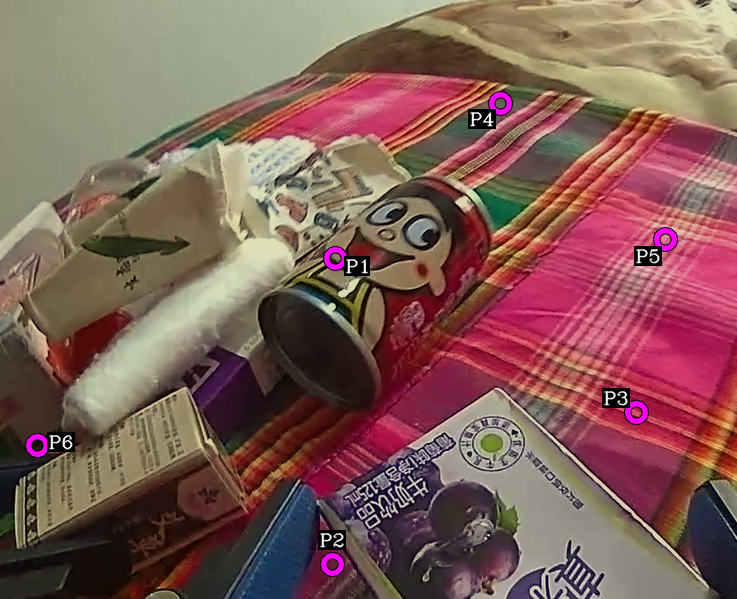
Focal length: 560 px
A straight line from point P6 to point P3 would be 0.240 meters long.
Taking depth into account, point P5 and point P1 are 0.160 meters apart.
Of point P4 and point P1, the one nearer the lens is point P1.
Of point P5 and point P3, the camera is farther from point P5.
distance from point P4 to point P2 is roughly 0.353 meters
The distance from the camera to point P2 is 0.149 meters.
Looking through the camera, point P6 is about 0.211 meters away.
